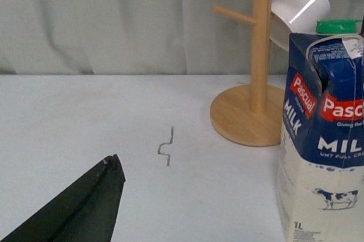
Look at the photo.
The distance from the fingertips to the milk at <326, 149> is 0.200 m.
